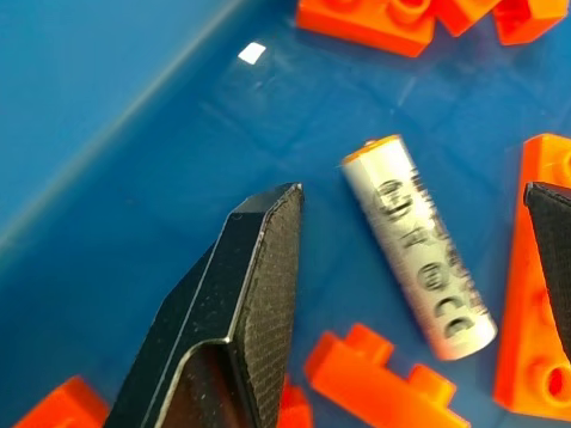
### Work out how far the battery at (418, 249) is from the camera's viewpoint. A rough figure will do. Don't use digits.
Ten centimetres

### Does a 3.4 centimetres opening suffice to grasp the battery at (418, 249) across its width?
Yes

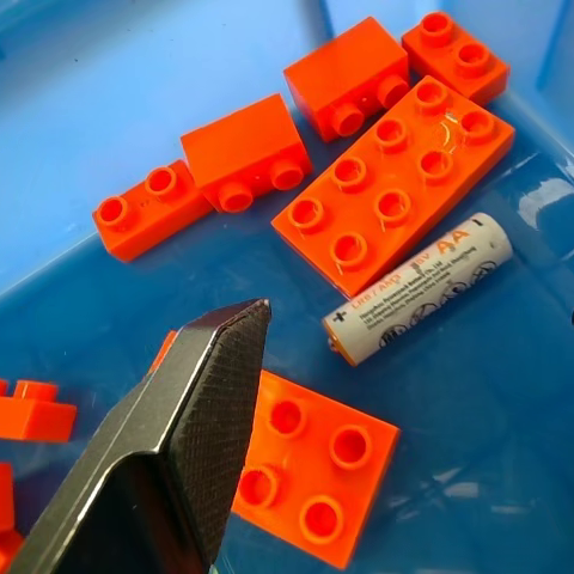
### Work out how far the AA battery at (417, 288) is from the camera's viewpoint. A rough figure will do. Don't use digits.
Eleven centimetres

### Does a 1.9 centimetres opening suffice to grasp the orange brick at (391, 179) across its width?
No

